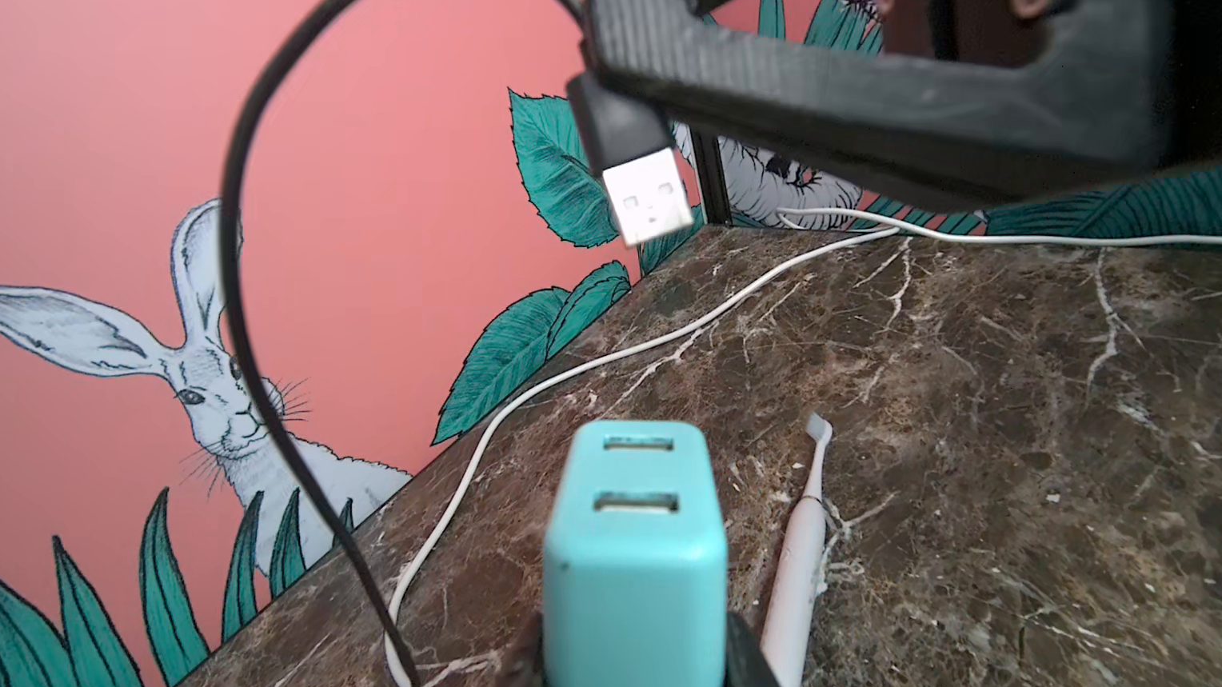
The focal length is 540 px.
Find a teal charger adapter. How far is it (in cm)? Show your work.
Pixel: (633, 622)
Endpoints: (543, 618), (725, 621)
Span in the image = sqrt((725 - 543)^2 + (621 - 618)^2) = 182 px
Actual span ≈ 2.5 cm
Distance = focal length * actual span / span in the image = 540 * 2.5 / 182 = 7.4 cm
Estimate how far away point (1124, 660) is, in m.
0.264
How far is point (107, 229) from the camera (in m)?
0.387
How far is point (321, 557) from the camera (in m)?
0.491
